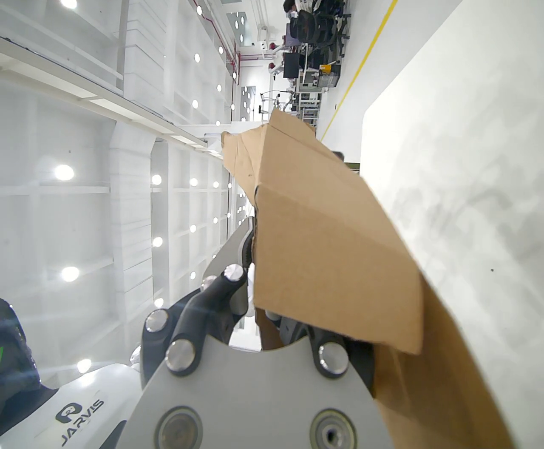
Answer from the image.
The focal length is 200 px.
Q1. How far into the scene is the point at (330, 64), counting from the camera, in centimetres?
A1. Roughly 306.4 centimetres from the viewpoint.

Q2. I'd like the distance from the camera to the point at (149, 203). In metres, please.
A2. 4.814 metres from the camera.

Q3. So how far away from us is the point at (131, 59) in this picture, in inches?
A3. 149.3 inches.

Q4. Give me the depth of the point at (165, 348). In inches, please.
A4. Around 2.4 inches.

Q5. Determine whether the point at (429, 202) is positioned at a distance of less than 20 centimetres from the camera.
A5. no

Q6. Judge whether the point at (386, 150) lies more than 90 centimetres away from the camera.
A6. no

